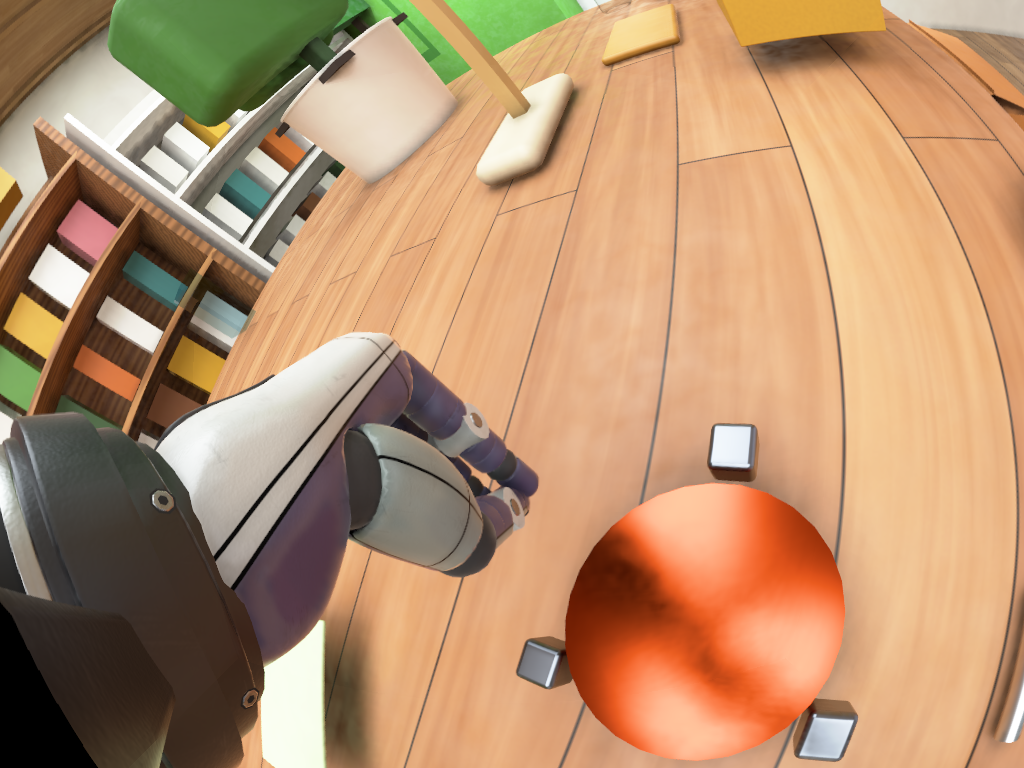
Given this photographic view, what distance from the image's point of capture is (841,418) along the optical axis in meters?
0.16

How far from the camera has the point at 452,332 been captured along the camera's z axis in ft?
1.28

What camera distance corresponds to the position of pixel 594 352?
0.28 meters

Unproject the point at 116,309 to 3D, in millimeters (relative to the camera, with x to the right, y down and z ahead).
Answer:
(-1823, -343, 1214)

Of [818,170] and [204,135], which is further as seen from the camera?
[204,135]

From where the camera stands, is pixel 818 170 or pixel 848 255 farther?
pixel 818 170

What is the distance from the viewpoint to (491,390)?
12.67 inches

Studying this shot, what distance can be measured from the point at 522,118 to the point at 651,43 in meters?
0.27

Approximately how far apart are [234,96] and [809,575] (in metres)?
1.06

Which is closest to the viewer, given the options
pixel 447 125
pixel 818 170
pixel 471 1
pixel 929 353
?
pixel 929 353

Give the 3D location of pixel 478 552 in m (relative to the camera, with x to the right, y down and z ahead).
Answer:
(-0.009, 0.047, 0.106)

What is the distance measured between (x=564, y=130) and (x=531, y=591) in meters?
0.53

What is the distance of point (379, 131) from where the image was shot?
0.81m

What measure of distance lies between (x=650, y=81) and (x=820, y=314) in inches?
17.02

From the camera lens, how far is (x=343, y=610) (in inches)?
12.05

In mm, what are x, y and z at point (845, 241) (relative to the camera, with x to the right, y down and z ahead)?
(220, -94, 192)

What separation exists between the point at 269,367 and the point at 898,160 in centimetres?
100.6

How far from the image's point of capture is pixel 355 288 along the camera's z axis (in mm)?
622

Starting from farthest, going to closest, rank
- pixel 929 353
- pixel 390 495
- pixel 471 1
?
pixel 471 1, pixel 929 353, pixel 390 495

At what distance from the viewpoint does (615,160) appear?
0.37m

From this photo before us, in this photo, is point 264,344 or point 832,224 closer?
point 832,224

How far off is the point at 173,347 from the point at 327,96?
176.6 cm

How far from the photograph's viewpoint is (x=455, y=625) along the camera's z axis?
0.785ft
